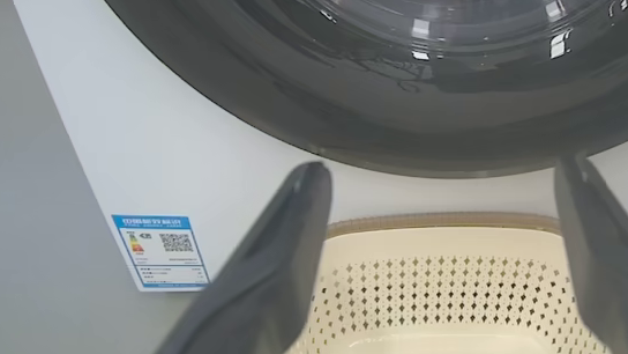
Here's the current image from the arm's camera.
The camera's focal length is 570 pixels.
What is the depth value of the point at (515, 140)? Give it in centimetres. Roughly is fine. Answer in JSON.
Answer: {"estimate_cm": 39}
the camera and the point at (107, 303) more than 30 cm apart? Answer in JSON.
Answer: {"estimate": true}
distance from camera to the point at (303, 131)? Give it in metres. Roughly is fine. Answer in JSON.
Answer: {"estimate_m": 0.41}
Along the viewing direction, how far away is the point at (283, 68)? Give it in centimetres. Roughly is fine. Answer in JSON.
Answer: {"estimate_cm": 38}
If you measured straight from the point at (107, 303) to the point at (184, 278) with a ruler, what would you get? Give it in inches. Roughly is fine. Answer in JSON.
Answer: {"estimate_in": 4}
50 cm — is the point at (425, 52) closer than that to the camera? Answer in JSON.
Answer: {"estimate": true}
